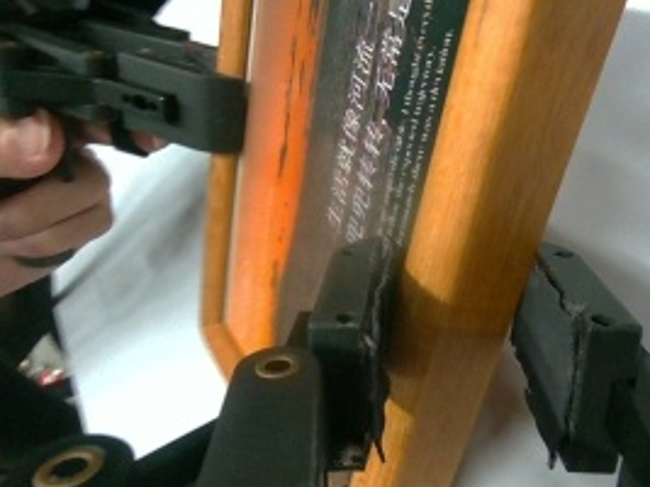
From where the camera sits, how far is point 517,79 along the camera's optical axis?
7.0cm

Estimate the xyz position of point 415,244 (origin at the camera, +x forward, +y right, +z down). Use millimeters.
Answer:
(87, 15, 0)

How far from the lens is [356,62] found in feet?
0.351

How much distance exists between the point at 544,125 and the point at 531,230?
17 mm

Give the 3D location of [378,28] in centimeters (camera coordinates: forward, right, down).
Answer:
(9.7, 1.0, -3.9)

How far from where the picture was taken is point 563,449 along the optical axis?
0.241 feet

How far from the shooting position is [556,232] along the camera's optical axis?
0.504 ft

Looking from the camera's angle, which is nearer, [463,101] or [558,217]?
[463,101]

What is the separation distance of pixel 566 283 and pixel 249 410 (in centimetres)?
5.1

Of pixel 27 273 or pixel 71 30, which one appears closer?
pixel 71 30

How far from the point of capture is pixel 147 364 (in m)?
0.265

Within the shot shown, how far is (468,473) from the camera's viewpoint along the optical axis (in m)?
0.139

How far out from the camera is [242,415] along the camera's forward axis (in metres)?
0.064

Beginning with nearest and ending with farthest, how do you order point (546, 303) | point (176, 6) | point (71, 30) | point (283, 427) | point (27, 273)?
point (283, 427), point (546, 303), point (71, 30), point (27, 273), point (176, 6)

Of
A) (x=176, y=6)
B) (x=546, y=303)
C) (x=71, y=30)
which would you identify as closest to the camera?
(x=546, y=303)

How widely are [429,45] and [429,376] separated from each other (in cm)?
5.4

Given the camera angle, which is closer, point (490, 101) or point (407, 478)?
point (490, 101)

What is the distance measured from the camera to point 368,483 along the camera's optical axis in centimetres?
9.7

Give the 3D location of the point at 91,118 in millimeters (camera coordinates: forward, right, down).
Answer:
(173, -70, -38)

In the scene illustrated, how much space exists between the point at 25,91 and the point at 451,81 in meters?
0.136

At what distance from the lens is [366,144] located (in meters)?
0.103

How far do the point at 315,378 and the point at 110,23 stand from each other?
0.194 meters

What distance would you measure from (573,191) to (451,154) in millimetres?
98
